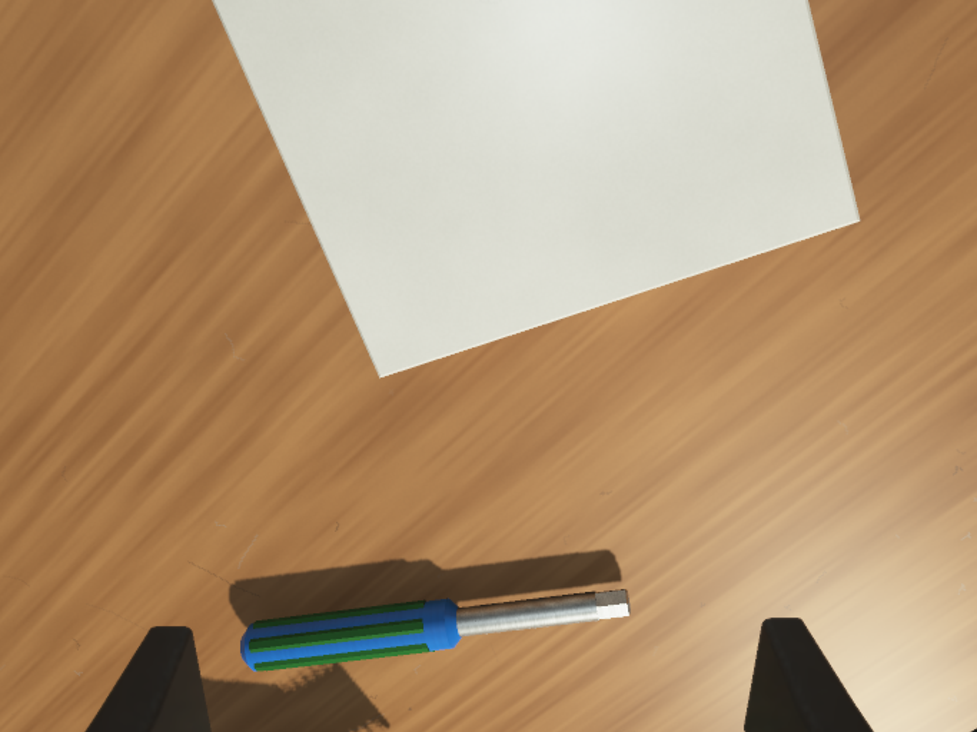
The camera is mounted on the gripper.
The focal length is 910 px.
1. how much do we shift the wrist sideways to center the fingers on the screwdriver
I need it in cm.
Left by 2.3cm
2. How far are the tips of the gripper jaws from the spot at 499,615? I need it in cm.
15.2cm
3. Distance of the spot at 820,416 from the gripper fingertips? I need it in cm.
16.4cm
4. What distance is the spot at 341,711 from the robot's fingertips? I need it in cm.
20.4cm
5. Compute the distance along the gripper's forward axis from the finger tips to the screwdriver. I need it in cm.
12.0cm
